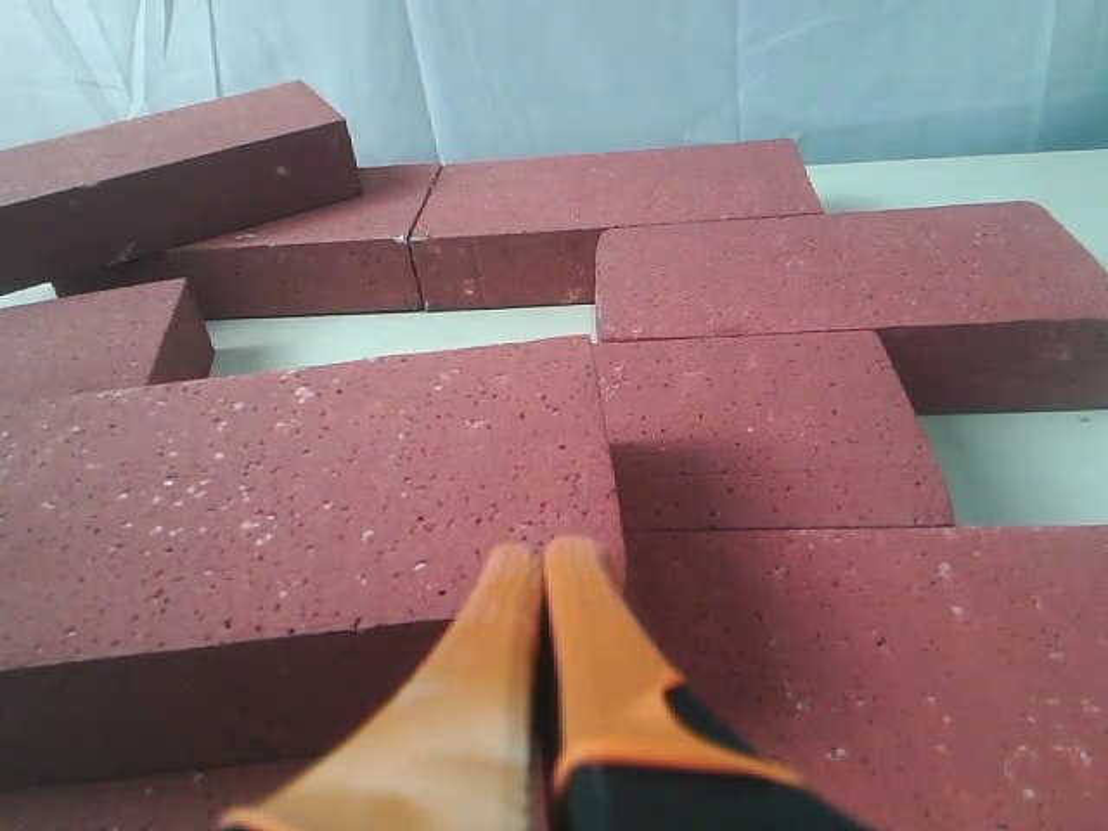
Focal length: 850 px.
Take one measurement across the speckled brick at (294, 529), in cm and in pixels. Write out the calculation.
Real size ≈ 12.6 cm
Edges: (276, 373), (321, 749)
Size in pixels = √((321 − 276)² + (749 − 373)²) = 379 px
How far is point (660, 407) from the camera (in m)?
0.348
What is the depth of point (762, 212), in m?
0.487
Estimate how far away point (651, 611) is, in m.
0.265
